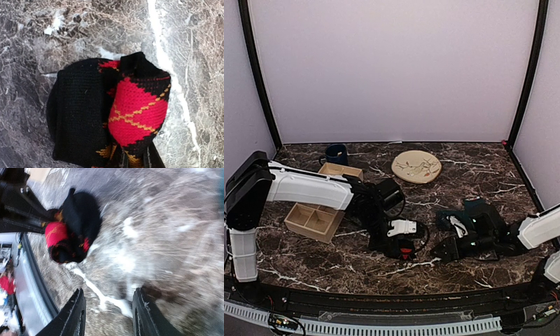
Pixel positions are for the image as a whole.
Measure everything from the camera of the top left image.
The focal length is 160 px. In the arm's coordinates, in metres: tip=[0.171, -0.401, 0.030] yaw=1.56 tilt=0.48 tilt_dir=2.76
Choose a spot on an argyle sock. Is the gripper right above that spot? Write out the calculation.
Argyle sock: pixel (113, 112)
Where the gripper would land: (135, 144)
Offset right in the image ≈ -0.013 m
Offset up in the image ≈ 0.026 m
Image right, in the arm's axes = (cos(yaw), sin(yaw)) = (cos(1.56), sin(1.56)) = (0.011, 1.000)
Image up, in the arm's axes = (-sin(yaw), cos(yaw)) = (-1.000, 0.011)
Move = offset right × image right + offset up × image up = -0.013 × (0.011, 1.000) + 0.026 × (-1.000, 0.011) = (-0.026, -0.013) m
Goal = tip + move = (0.171, -0.401) + (-0.026, -0.013) = (0.145, -0.414) m
Length of the move = √((-0.026)² + (-0.013)²) = 0.029 m
Lined up (within 0.02 m)? 0.029 ≥ 0.02, so no
